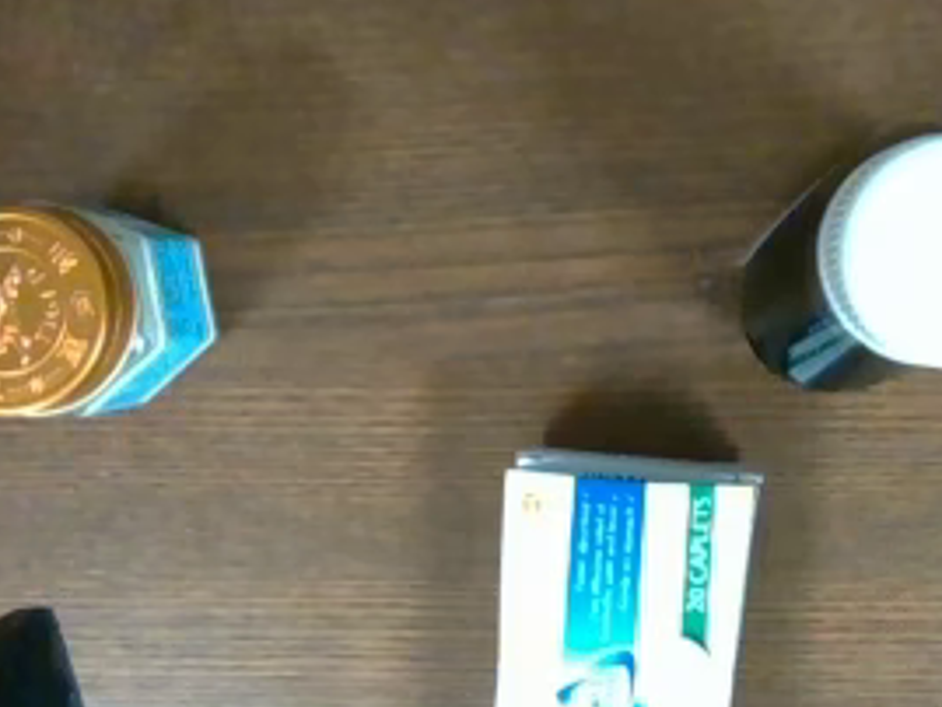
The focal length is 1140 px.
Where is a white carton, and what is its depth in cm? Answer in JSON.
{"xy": [621, 526], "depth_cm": 22.3}
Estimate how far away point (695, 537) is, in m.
0.223
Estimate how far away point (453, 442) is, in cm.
25.7
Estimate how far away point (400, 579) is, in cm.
25.7
